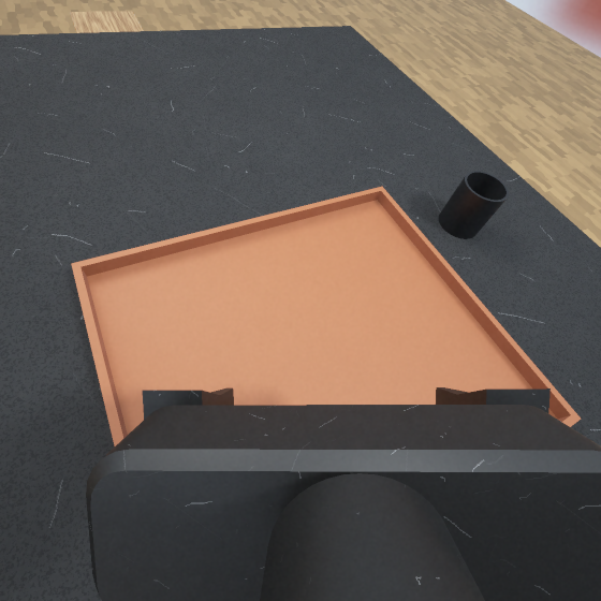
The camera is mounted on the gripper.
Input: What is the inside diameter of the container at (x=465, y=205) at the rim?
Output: 0.04 m
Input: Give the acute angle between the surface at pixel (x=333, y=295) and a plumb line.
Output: 90 degrees
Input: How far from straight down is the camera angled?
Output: 33 degrees
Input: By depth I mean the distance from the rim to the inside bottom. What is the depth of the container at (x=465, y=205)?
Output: 0.05 m
